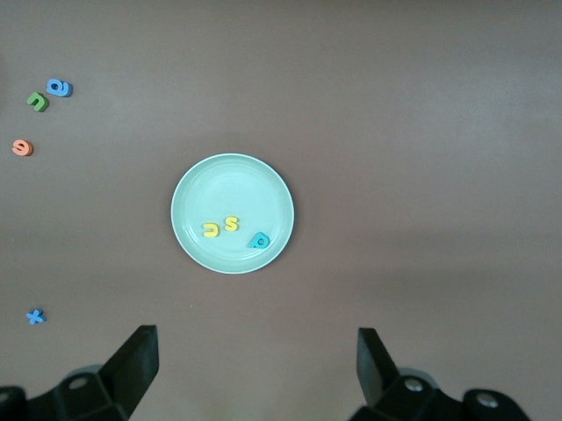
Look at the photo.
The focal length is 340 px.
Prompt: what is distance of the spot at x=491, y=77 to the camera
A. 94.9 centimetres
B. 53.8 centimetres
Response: B

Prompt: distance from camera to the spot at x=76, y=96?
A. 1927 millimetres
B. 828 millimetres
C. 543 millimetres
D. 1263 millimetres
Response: C

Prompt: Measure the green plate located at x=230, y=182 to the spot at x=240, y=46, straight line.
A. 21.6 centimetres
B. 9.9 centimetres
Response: A

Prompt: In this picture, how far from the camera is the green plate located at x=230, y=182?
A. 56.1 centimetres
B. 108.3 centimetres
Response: A

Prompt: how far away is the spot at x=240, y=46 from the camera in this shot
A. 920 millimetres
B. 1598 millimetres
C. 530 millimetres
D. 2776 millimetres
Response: C

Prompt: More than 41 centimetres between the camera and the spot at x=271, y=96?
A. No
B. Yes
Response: B

